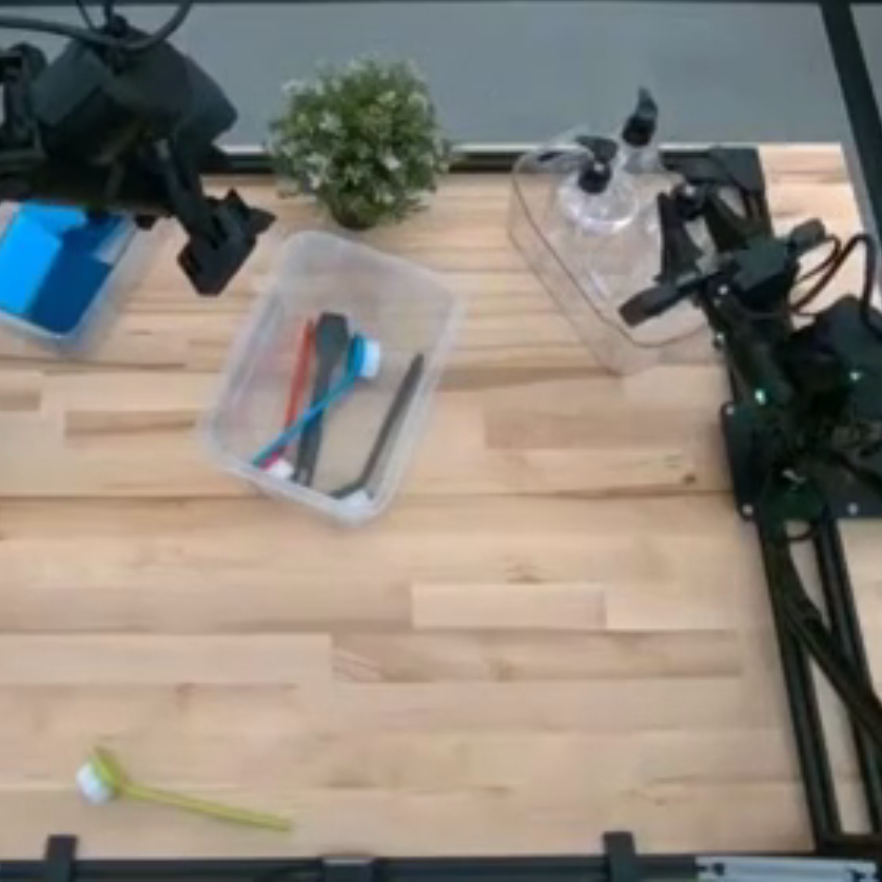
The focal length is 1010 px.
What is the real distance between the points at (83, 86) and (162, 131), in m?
0.092
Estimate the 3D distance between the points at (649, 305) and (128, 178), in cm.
45.4
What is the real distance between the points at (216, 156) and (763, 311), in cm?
47.1
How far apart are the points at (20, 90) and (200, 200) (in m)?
0.145
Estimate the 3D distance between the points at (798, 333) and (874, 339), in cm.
5.6
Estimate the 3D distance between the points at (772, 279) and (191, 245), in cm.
46.6
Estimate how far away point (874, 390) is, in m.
0.844
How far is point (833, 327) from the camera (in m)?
0.774
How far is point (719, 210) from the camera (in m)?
0.880
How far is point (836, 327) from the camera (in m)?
0.771
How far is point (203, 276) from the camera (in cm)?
65.5
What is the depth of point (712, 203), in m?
0.883
